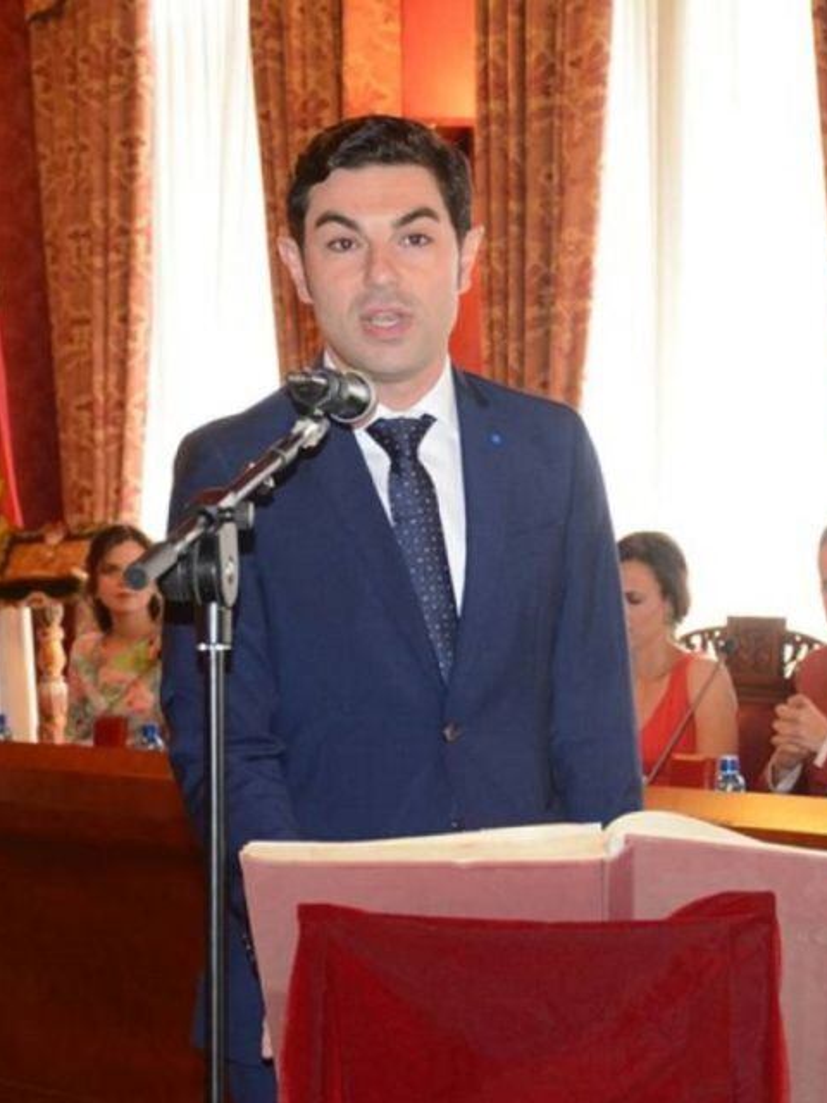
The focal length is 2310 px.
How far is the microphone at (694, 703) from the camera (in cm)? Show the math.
Edge pixels: (730, 641), (649, 782)
True span across the line of sight: about 36.2 cm
Span in pixels = sqrt((730 - 649)^2 + (782 - 641)^2) = 163 px
Distance from the camera = focal length * true span / span in pixels = 2310 * 36.2 / 163 = 513.0 cm
